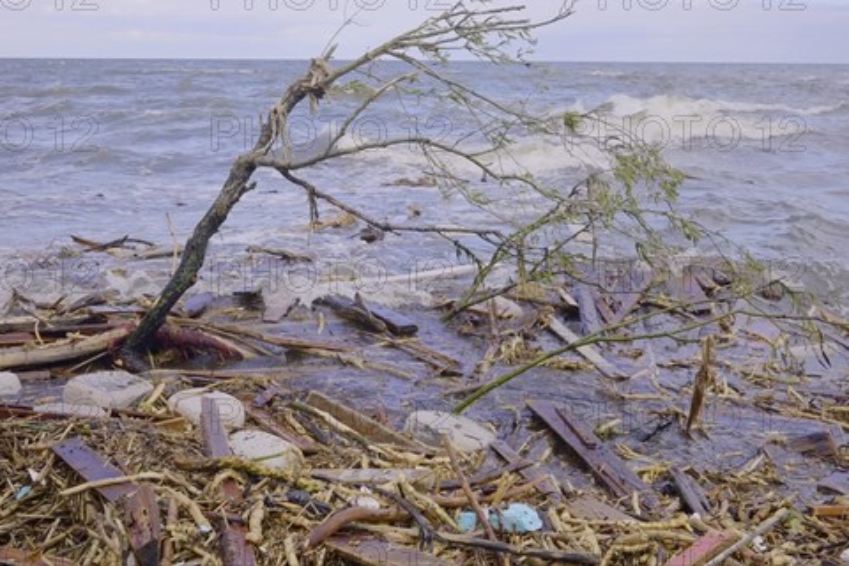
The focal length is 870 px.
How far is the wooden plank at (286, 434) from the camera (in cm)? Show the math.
Endpoints: (249, 410), (317, 453)
Real size ~ 41.5 cm
Size in the image = sqrt((317 - 249)**2 + (453 - 410)**2) = 80 px
Distance from the camera = focal length * real size / size in the image = 870 * 41.5 / 80 = 451.3 cm
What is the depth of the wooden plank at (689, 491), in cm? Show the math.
Endpoints: (676, 467), (702, 517)
Real size ~ 27.9 cm
Size in the image = sqrt((702 - 676)**2 + (517 - 467)**2) = 56 px
Distance from the camera = focal length * real size / size in the image = 870 * 27.9 / 56 = 433.4 cm
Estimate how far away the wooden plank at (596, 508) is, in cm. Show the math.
Endpoints: (567, 506), (634, 518)
Real size ~ 30.4 cm
Size in the image = sqrt((634 - 567)**2 + (518 - 506)**2) = 68 px
Distance from the camera = focal length * real size / size in the image = 870 * 30.4 / 68 = 388.9 cm
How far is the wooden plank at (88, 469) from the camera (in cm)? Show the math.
Endpoints: (60, 441), (128, 496)
Real size ~ 36.4 cm
Size in the image = sqrt((128 - 60)**2 + (496 - 441)**2) = 87 px
Distance from the camera = focal length * real size / size in the image = 870 * 36.4 / 87 = 364.0 cm
